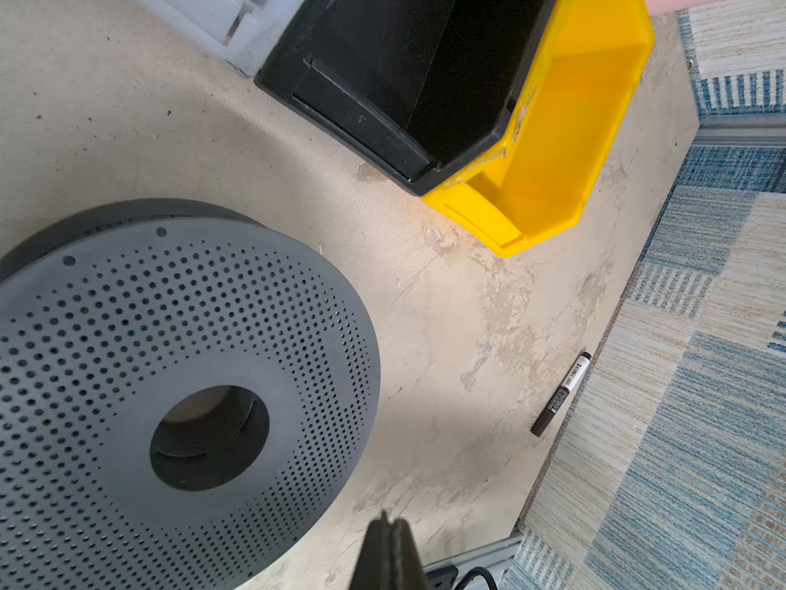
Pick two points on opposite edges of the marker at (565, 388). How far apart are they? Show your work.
Actual span: about 14.9 cm
Edge pixels: (535, 435), (589, 353)
Span in pixels = sqrt((589 - 535)^2 + (435 - 353)^2) = 98 px
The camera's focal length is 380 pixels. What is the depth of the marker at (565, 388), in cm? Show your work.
Depth = focal length * actual span / span in pixels = 380 * 14.9 / 98 = 57.8 cm
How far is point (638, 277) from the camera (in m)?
0.667
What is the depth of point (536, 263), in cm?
43.5
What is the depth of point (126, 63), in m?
0.172
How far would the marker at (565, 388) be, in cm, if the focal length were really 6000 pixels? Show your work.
Depth = focal length * actual span / span in pixels = 6000 * 14.9 / 98 = 912.2 cm
